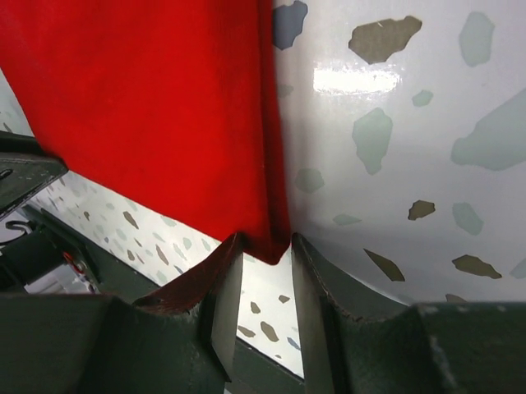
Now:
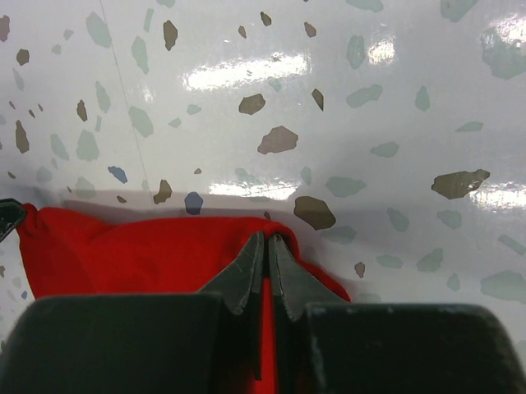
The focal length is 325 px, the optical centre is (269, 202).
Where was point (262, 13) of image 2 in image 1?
out of view
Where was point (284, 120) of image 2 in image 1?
out of view
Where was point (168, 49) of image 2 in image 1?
out of view
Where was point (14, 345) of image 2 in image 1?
on the gripper
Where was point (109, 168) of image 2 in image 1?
out of view
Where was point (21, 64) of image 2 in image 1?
out of view
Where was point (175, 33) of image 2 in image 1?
out of view
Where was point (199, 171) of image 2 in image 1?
out of view
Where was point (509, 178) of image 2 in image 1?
out of view
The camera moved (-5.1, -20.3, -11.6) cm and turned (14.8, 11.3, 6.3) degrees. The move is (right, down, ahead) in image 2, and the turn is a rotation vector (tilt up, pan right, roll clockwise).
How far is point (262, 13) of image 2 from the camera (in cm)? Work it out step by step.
Same point in image 1: out of view, so can't triangulate
Depth ≈ 13.1 cm
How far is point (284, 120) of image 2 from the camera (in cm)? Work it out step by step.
Same point in image 1: out of view, so can't triangulate
Depth ≈ 14.4 cm
